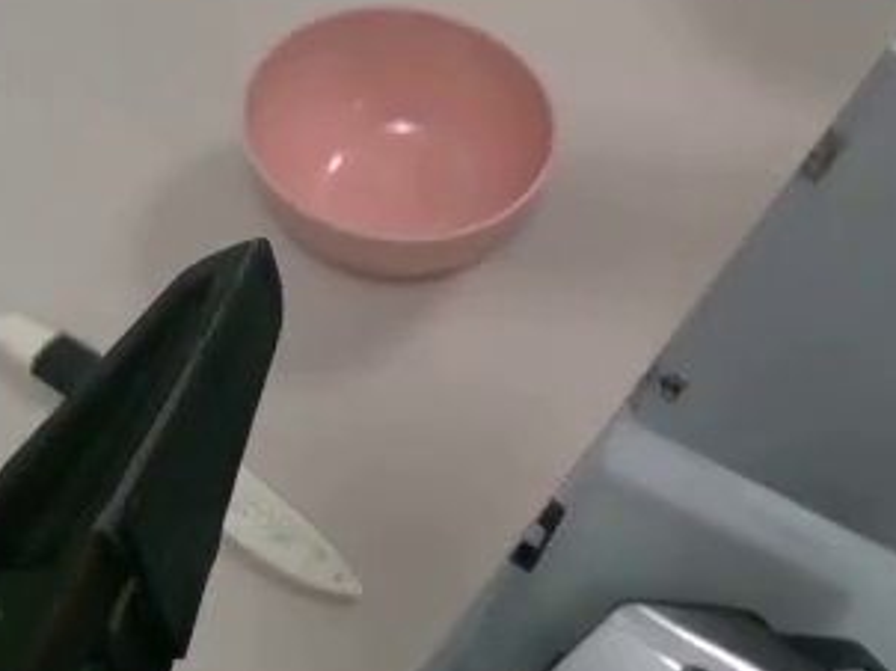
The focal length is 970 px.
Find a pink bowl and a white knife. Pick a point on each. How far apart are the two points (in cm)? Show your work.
Pink bowl: at (399, 141), depth: about 49.0 cm
White knife: at (295, 547), depth: about 37.0 cm
Difference across the image: about 17.8 cm
Depth difference = 49.0 - 37.0 = 12.0 cm
Straight-line distance = sqrt(difference across the image^2 + depth difference^2) = sqrt(17.8^2 + 12.0^2) = 21.5 cm
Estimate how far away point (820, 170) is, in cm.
73.9
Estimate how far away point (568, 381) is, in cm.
44.2
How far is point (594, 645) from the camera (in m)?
1.096
